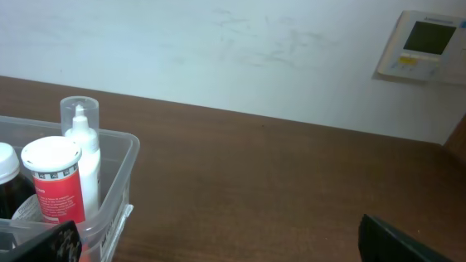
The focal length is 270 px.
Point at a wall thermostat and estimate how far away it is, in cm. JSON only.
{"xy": [430, 41], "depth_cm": 53.9}
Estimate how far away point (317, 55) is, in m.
0.57
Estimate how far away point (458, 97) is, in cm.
59.7
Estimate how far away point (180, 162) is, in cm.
42.5
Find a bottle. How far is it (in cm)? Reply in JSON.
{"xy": [82, 133], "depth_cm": 22.5}
